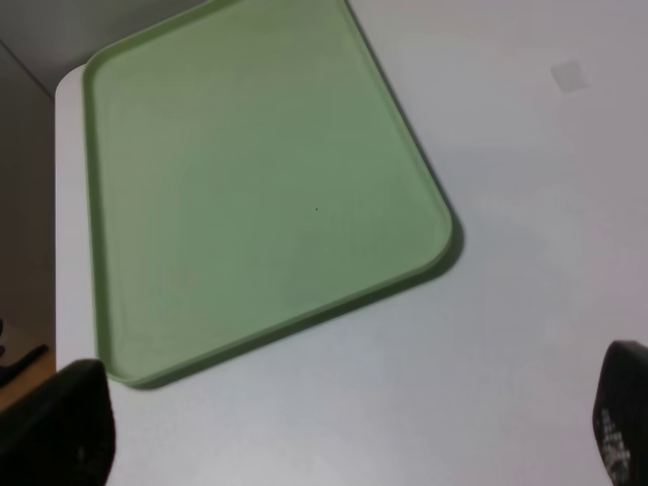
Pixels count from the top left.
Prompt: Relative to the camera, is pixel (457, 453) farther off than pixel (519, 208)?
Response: no

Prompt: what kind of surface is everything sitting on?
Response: it's a plain, smooth white tabletop.

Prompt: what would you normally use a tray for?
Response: it's normally used for holding or carrying small items together.

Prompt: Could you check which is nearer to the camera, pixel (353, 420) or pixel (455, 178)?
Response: pixel (353, 420)

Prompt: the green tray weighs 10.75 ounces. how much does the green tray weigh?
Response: the green tray weighs 10.75 ounces.

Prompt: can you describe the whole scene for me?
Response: an empty green tray with rounded corners sits on a white table, with a small pale square patch off to the upper right. dark gripper fingers poke in at the lower left and right edges. past the table's left side there's a darker area with something black and a bit of orange-brown.

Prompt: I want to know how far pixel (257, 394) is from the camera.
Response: roughly 39.3 centimeters

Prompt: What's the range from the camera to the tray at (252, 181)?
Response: roughly 48.7 centimeters

